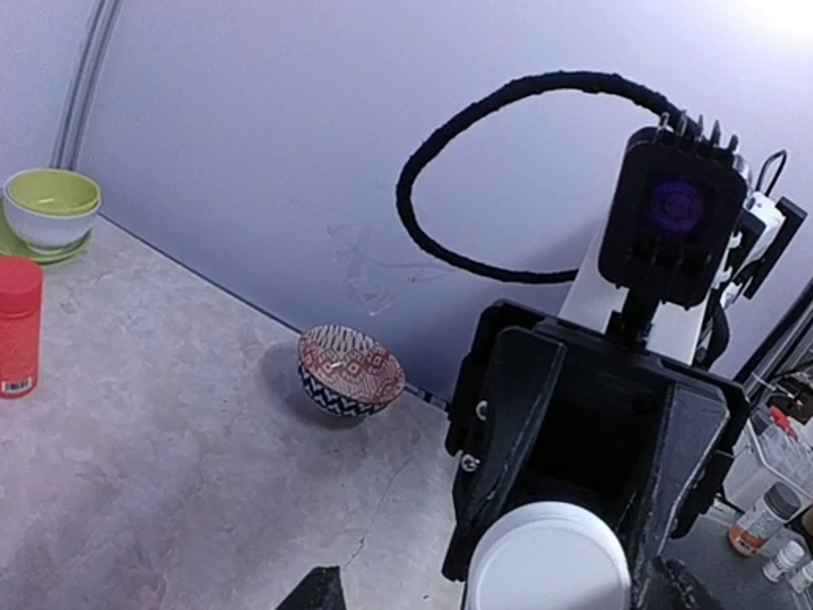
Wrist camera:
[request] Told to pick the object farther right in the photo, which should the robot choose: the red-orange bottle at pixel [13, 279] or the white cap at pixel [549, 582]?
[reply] The white cap.
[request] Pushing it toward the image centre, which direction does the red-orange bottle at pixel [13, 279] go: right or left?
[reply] Right.
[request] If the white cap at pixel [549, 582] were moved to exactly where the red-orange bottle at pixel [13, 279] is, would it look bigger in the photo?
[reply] No.
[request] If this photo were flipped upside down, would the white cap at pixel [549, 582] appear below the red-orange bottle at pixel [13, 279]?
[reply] No.
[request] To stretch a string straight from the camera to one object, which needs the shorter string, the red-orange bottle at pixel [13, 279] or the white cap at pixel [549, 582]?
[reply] The white cap.
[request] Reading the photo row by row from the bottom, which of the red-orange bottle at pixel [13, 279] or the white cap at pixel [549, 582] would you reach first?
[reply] The white cap.
